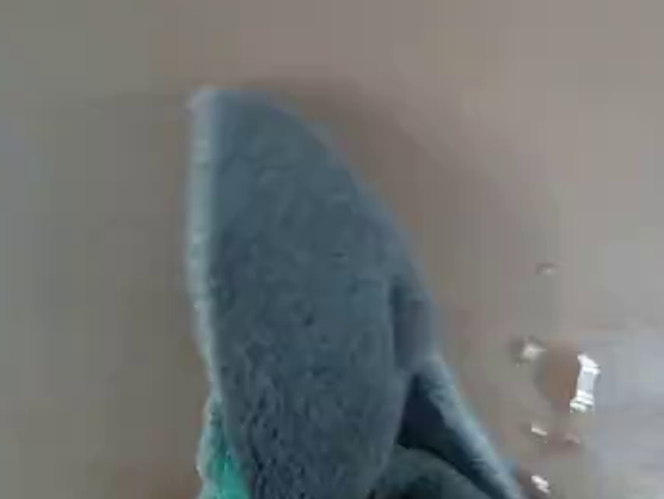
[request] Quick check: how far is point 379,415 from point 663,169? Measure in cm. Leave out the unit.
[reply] 9.3
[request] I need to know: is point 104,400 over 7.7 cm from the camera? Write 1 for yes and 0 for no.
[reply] 1
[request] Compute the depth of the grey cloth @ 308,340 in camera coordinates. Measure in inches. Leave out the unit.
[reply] 5.0
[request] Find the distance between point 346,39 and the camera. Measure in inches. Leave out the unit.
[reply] 6.6
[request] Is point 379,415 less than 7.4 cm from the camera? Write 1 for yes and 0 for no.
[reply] 0
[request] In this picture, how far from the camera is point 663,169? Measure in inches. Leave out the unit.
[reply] 6.6
